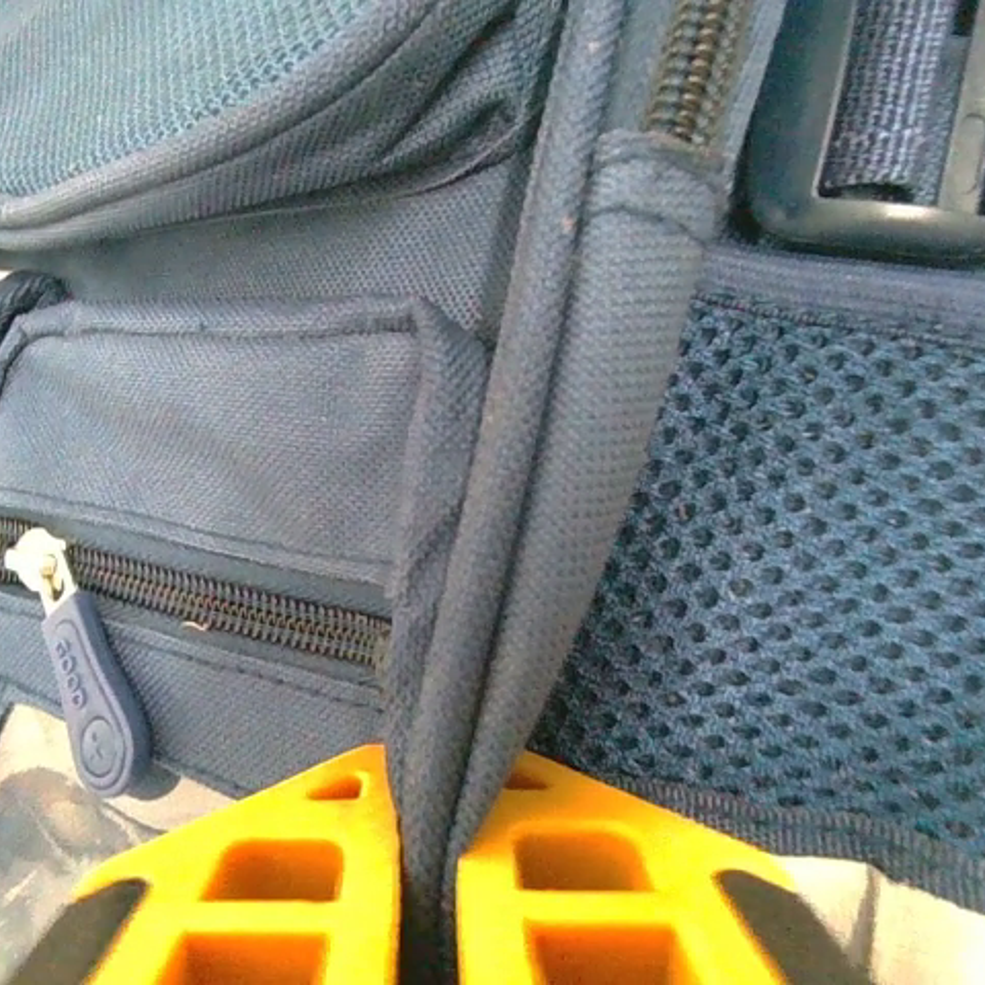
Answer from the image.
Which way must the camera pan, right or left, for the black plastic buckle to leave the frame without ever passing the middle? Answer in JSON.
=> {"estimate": "left"}
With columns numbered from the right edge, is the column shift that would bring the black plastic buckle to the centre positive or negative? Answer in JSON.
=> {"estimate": "positive"}
